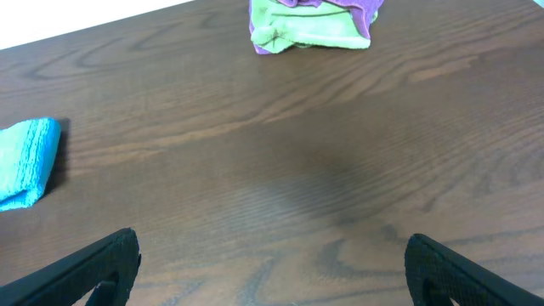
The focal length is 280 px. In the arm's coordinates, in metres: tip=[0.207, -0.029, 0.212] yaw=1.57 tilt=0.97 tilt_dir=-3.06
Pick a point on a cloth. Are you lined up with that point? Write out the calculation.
Cloth: pixel (29, 139)
Going straight down, the gripper lands at: (296, 294)
Offset right in the image ≈ -0.354 m
Offset up in the image ≈ 0.184 m
Image right, in the arm's axes = (cos(yaw), sin(yaw)) = (cos(1.57), sin(1.57)) = (0.001, 1.000)
Image up, in the arm's axes = (-sin(yaw), cos(yaw)) = (-1.000, 0.001)
Move = offset right × image right + offset up × image up = -0.354 × (0.001, 1.000) + 0.184 × (-1.000, 0.001) = (-0.184, -0.354) m
Target = tip + move = (0.207, -0.029) + (-0.184, -0.354) = (0.023, -0.383) m
Distance to move = √((-0.184)² + (-0.354)²) = 0.399 m
Lined up (within 0.02 m)? 0.399 ≥ 0.02, so no
